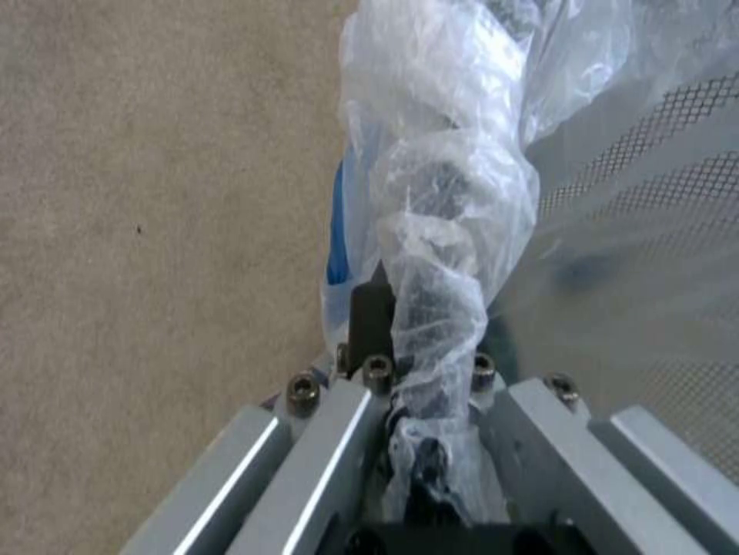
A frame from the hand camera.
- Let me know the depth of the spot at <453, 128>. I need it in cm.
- The camera is 11.1 centimetres from the spot at <453, 128>.
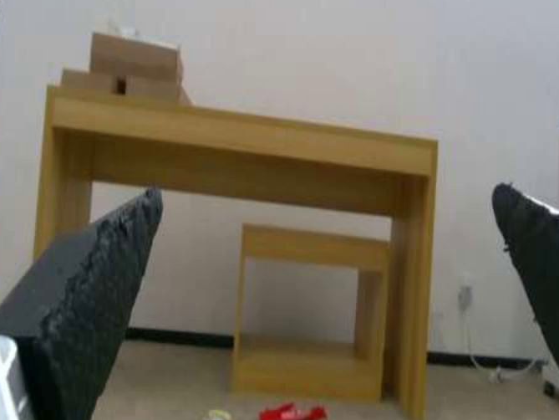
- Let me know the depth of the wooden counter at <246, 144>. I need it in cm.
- The camera is 141.2 centimetres from the wooden counter at <246, 144>.
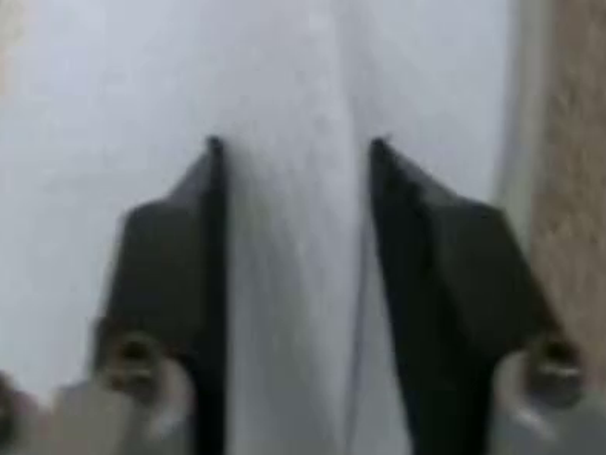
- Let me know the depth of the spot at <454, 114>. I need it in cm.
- The camera is 13.5 centimetres from the spot at <454, 114>.
